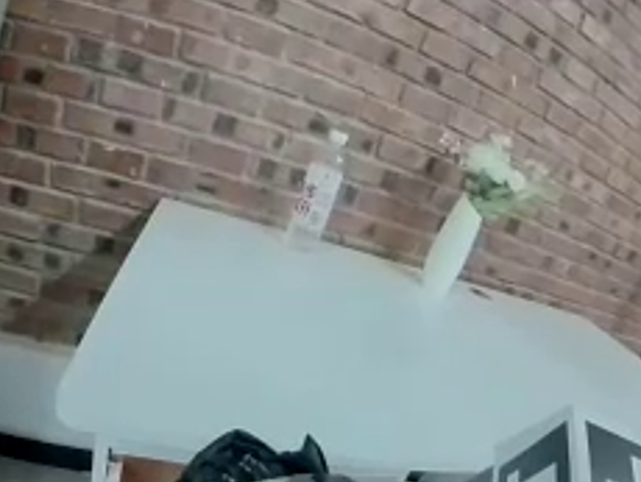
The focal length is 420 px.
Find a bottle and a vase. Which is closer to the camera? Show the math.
Bottle: pixel (321, 185), depth: about 71.0 cm
Vase: pixel (452, 249), depth: about 79.6 cm
Compare the depths: 71.0 < 79.6
Closer: bottle
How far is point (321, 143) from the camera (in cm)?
80.9
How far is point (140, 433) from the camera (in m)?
0.27
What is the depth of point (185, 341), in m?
0.39
